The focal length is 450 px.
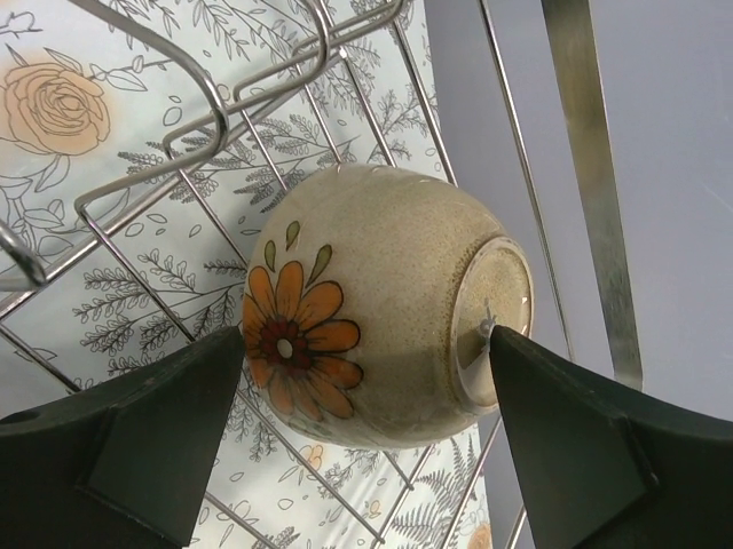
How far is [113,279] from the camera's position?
145 millimetres

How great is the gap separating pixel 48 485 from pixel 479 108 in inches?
11.67

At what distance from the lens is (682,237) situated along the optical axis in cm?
25.1

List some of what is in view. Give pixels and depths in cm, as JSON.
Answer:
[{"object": "tan bowl", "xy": [378, 309], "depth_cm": 12.0}]

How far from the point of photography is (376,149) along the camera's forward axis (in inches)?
9.29

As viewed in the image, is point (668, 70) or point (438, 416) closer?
point (438, 416)

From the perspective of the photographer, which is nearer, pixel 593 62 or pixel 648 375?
pixel 593 62

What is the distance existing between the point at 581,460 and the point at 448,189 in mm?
86

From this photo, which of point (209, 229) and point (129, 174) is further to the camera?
point (209, 229)

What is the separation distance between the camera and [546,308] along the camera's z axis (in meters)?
0.315

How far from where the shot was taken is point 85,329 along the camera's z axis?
14.0 centimetres

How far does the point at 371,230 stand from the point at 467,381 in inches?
2.04

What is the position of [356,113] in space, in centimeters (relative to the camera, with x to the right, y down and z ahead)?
(-0.5, -8.2, 22.3)

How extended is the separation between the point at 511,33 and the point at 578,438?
26.1cm

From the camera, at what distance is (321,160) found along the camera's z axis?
8.18 inches

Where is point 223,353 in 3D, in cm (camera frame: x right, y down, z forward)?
(-4.2, 2.2, 13.2)

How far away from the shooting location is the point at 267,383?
14.3 centimetres

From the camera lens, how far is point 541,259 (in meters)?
0.306
